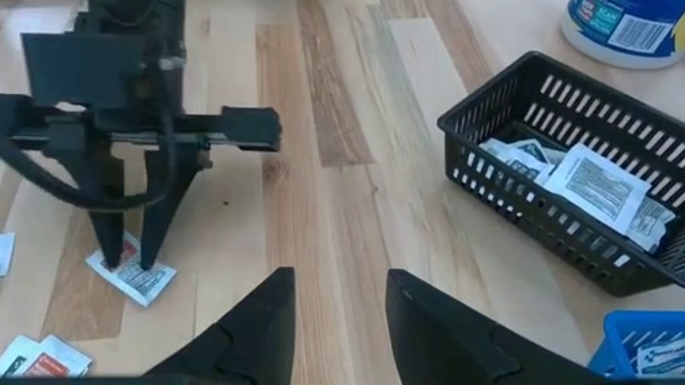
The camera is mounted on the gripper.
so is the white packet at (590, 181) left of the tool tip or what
No

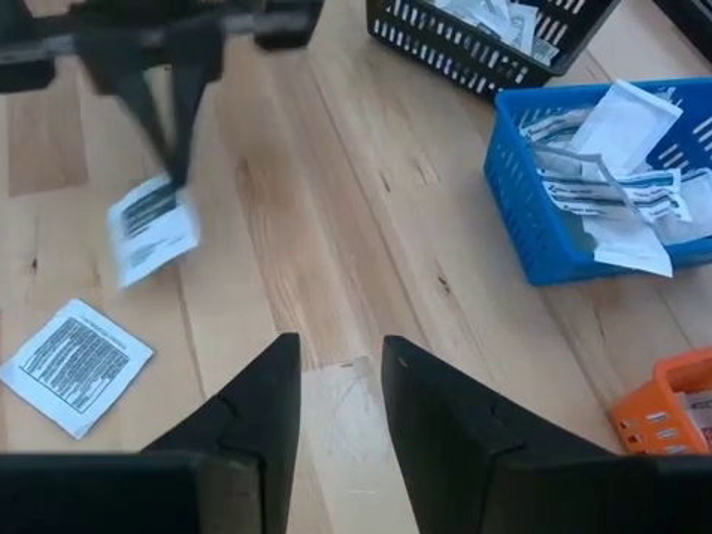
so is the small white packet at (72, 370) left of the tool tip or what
Yes

